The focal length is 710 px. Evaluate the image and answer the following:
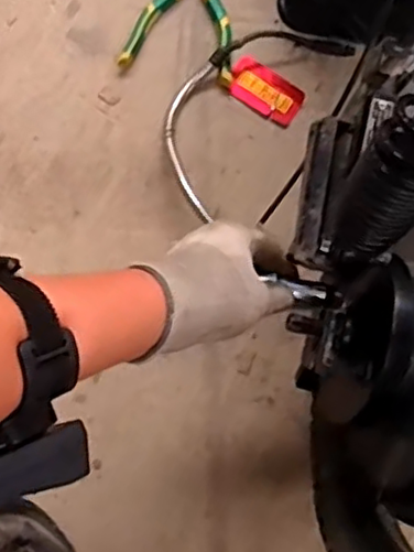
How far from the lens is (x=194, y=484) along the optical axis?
71.3 cm

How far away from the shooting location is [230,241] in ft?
1.510

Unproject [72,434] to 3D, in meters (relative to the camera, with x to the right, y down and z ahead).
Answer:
(-0.069, 0.080, 0.361)

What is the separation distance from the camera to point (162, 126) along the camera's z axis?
80.2cm

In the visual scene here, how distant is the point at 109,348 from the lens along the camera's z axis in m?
0.368

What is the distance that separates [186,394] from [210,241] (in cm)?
31.7

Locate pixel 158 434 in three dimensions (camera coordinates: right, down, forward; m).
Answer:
(-0.051, 0.159, 0.721)

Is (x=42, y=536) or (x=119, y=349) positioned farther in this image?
(x=42, y=536)

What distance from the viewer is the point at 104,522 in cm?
69.5

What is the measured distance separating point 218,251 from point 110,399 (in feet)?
1.092

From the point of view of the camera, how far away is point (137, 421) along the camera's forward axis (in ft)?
2.371

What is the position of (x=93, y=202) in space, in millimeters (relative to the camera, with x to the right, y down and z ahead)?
(-128, -83, 785)

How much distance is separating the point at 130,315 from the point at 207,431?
15.17 inches

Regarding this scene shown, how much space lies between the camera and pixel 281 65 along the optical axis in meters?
0.831

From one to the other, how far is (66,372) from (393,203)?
0.703ft

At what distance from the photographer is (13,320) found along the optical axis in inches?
12.43

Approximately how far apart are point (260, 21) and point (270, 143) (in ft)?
0.552

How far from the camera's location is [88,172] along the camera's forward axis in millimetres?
794

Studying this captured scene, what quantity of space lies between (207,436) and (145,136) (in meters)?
0.338
